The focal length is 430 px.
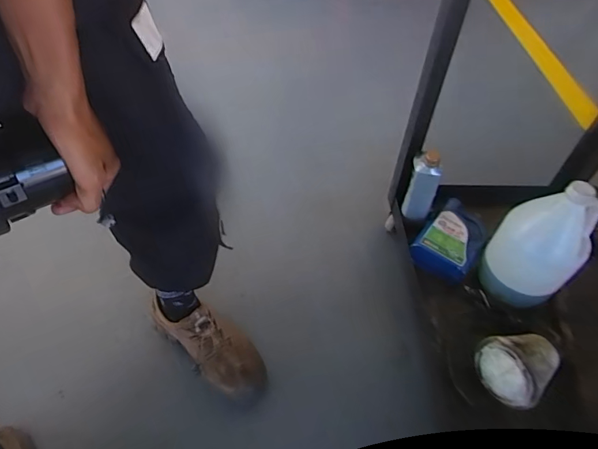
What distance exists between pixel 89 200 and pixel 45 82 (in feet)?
0.363

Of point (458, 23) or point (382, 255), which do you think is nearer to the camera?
point (458, 23)

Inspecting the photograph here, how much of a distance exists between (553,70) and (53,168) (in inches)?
74.07

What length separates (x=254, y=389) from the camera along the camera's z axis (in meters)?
0.810

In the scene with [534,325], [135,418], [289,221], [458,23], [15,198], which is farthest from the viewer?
[289,221]

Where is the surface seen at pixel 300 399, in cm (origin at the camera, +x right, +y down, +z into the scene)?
(0.2, 34.3, 84.2)

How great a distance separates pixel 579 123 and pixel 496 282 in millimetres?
867

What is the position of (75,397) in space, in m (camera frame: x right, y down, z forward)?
(-0.431, 0.334, 0.828)

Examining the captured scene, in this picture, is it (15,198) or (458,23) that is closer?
(15,198)

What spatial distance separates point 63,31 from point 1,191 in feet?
0.477

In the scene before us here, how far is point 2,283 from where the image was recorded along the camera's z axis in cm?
84.1

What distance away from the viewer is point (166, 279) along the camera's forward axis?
2.037ft

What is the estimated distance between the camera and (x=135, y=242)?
0.586 m

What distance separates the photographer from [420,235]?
3.249ft

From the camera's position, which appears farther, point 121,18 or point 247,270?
point 247,270

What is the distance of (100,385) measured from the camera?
2.792ft

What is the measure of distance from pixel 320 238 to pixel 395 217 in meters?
0.218

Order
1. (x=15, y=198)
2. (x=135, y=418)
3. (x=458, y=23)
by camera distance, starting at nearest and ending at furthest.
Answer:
(x=15, y=198), (x=458, y=23), (x=135, y=418)

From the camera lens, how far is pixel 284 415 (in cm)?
82.9

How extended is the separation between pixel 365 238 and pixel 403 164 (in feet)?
0.911

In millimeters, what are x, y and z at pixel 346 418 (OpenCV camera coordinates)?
(91, 367, 811)

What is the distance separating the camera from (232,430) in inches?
32.71

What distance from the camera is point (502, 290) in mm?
921
